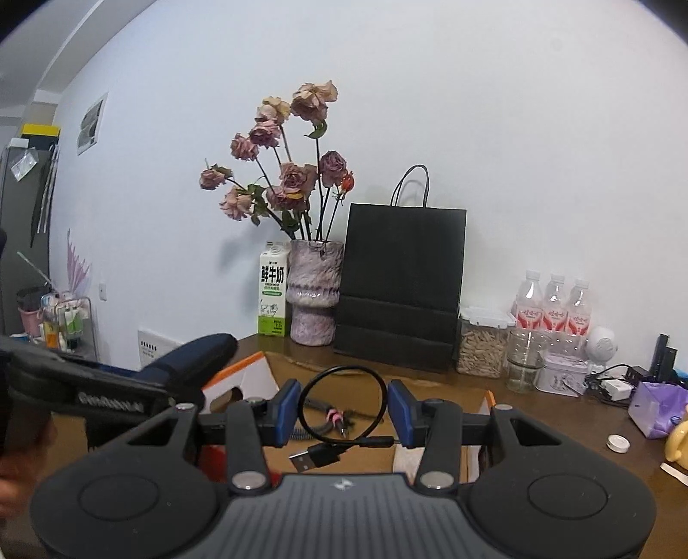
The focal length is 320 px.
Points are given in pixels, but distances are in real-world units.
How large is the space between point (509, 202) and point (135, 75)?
1.809m

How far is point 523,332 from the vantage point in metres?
0.576

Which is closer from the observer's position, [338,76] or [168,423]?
[168,423]

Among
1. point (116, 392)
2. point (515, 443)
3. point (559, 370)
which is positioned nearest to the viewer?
point (515, 443)

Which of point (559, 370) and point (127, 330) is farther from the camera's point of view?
point (127, 330)

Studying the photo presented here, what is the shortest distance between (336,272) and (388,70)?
56.4 centimetres

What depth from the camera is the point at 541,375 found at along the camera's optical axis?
537 mm

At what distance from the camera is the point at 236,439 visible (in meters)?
0.071

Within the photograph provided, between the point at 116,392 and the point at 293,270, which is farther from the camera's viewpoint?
the point at 293,270

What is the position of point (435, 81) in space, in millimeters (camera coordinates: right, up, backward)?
(225, 569, -626)

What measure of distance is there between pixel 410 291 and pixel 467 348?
0.547 ft

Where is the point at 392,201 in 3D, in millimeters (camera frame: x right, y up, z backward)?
(111, 255, -722)

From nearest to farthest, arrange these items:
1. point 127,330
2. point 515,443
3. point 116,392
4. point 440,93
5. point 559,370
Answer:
1. point 515,443
2. point 116,392
3. point 559,370
4. point 440,93
5. point 127,330

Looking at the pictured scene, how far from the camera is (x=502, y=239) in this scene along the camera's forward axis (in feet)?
2.122

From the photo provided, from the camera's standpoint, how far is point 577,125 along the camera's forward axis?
513 mm

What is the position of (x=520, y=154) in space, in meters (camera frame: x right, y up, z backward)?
(0.401, 0.356, -0.591)

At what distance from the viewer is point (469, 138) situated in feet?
2.064

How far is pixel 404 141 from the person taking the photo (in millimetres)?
689

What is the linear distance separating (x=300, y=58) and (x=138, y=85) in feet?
3.299

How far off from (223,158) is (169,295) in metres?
0.545

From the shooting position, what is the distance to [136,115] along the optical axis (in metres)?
1.058

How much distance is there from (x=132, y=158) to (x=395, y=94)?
118.0 centimetres

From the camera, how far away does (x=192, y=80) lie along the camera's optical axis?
90.5 cm
